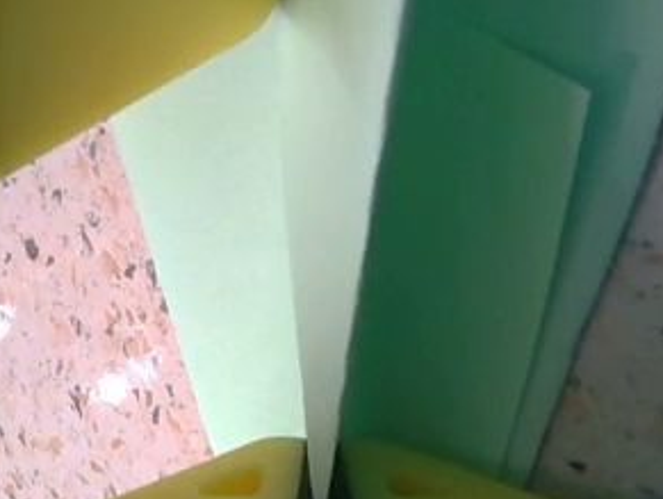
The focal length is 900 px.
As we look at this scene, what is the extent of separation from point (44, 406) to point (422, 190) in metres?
0.086

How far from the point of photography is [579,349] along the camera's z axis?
0.262 feet

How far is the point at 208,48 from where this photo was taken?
70mm

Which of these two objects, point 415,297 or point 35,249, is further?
point 35,249

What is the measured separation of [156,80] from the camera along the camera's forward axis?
0.216 ft

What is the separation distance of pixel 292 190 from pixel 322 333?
1.6cm

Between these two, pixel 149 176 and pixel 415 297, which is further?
pixel 149 176

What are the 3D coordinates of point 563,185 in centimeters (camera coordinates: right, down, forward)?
(1.9, -0.5, 7.5)

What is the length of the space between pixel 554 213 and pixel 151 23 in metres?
0.037

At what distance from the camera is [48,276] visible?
136mm

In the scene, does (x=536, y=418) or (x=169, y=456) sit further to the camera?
(x=169, y=456)

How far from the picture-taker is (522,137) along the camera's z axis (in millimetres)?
76

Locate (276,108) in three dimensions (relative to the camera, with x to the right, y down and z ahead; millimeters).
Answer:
(-6, -15, 96)

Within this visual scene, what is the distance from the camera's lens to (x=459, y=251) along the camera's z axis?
82 millimetres

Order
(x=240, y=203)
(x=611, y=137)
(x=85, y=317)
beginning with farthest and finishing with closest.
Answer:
(x=85, y=317) → (x=240, y=203) → (x=611, y=137)

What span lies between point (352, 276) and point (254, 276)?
0.018 m

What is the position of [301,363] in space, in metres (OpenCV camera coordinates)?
(-0.003, 0.012, 0.100)

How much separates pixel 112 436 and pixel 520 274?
0.245 ft

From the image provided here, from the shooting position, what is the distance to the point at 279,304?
0.102 m

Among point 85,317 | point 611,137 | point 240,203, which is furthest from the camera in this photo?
point 85,317

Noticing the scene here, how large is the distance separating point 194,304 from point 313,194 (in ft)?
0.089

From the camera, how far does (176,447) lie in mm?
121

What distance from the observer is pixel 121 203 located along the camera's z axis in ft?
0.396
